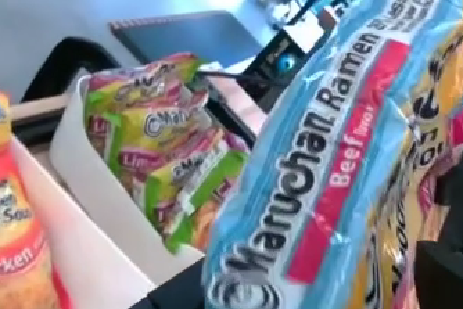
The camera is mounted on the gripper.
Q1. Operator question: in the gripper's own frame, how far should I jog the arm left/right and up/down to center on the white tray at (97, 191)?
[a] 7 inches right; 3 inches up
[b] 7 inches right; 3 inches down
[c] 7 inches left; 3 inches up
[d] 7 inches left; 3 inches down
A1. d

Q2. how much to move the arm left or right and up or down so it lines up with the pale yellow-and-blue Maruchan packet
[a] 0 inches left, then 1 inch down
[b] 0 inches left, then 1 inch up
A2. b

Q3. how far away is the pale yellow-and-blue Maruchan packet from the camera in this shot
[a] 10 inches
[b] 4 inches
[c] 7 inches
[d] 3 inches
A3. d

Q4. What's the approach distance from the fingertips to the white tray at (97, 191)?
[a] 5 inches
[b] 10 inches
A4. b

